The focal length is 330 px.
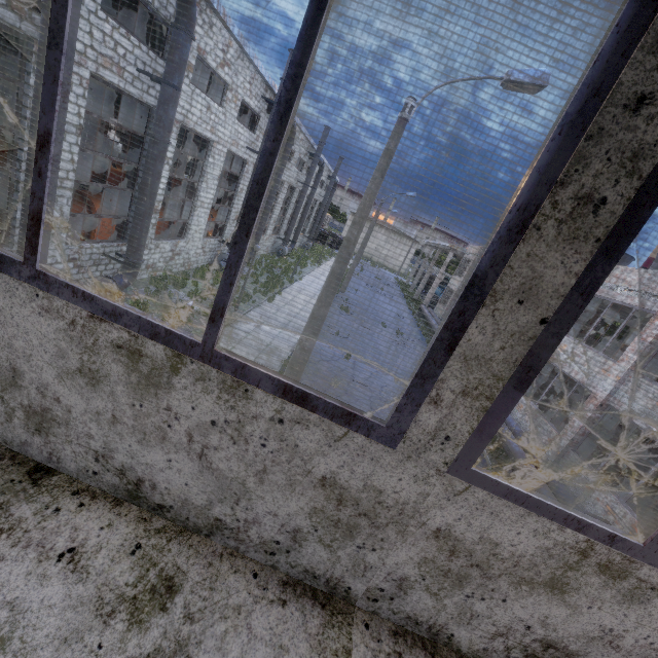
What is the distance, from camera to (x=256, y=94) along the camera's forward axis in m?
18.1

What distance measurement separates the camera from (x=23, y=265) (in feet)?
3.96

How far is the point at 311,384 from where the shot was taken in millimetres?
12930

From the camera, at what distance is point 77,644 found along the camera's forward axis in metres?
1.02

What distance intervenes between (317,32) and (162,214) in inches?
870

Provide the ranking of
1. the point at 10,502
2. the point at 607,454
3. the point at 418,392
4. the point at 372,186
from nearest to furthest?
the point at 418,392, the point at 10,502, the point at 372,186, the point at 607,454

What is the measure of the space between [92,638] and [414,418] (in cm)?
126

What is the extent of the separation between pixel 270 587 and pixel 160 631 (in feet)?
1.40

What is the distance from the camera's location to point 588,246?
942 millimetres

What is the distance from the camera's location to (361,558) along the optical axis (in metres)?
1.38

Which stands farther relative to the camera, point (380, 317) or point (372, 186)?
point (380, 317)

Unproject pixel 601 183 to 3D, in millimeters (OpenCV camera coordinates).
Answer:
(743, -396, 896)

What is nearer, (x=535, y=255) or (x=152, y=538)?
(x=535, y=255)

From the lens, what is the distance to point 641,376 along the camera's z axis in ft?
36.8

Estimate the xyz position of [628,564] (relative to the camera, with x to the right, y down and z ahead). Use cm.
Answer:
(111, 88, 122)

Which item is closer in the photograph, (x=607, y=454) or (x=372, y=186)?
(x=372, y=186)

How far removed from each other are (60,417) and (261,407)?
889 mm

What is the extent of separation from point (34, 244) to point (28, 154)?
9.64 metres

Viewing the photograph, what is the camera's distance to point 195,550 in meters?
1.40

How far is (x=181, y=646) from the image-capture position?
112cm

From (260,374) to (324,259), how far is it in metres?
45.0

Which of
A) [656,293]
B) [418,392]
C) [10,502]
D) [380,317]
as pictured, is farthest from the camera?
[380,317]

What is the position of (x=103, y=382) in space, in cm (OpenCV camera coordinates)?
(-89, 21, 130)
